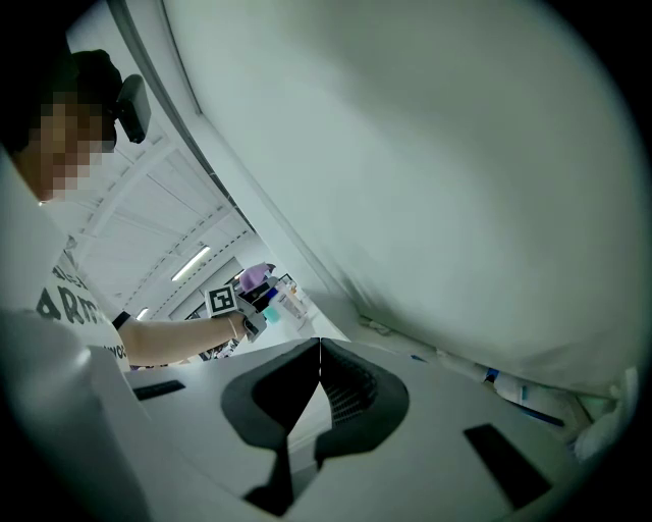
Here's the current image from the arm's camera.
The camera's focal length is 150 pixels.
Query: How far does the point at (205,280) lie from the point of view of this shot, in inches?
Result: 171.9 in
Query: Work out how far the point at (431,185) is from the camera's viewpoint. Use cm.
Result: 14.9 cm
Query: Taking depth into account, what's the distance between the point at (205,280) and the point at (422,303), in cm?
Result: 588.4 cm
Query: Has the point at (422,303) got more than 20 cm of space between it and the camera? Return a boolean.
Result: true
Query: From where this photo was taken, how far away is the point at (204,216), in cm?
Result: 247.0 cm
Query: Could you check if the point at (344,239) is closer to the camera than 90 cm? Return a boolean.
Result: true
